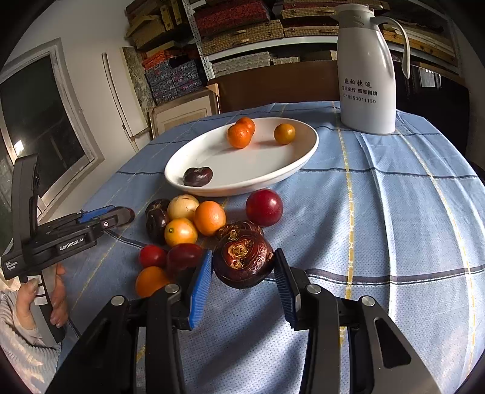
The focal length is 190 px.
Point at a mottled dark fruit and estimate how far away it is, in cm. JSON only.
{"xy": [241, 259], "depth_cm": 11.2}
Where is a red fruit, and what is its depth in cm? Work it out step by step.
Position in the image: (263, 204)
Edges: (245, 207), (282, 207)
Apparent size = 282 - 245 = 37 px
Actual size ≈ 3.7 cm
Distance from the camera = focal length * actual size / apparent size = 190 * 3.7 / 37 = 19.0 cm
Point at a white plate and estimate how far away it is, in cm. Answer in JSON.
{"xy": [255, 167], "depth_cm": 28.3}
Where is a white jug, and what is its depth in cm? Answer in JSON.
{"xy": [366, 70], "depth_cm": 22.6}
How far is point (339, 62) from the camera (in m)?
0.269
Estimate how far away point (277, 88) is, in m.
0.985
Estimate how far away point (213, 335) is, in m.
0.123
